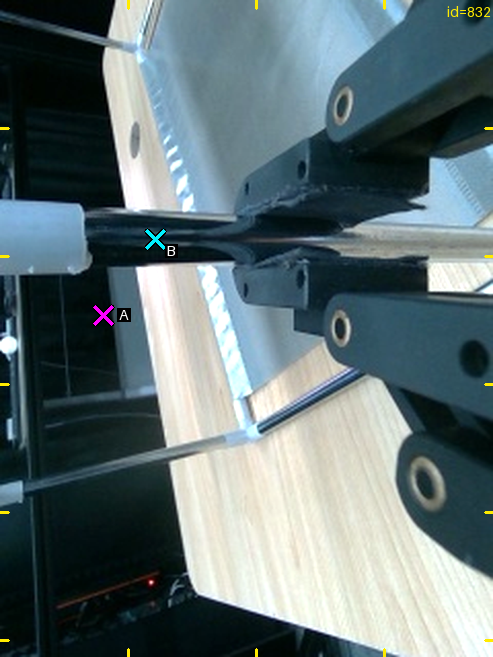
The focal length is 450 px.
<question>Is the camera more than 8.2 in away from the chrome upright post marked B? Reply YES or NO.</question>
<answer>NO.</answer>
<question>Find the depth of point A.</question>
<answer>75.0 in.</answer>
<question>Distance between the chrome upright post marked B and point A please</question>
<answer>75.3 in.</answer>
